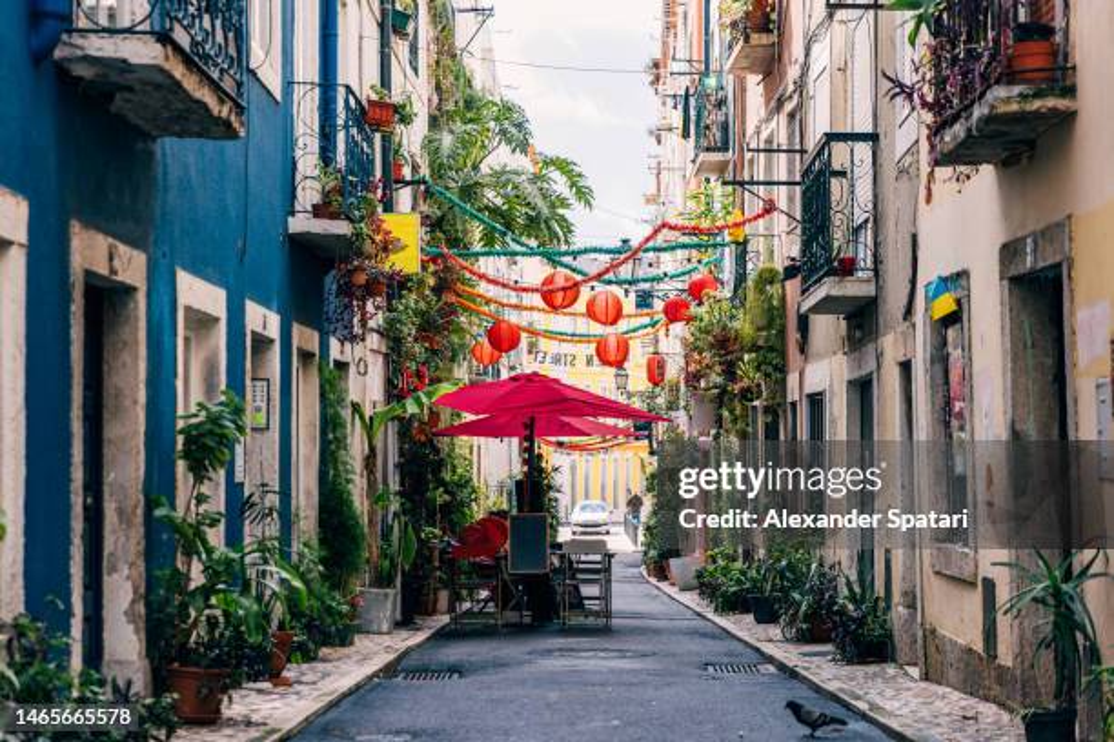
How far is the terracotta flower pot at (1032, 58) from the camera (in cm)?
1086.7
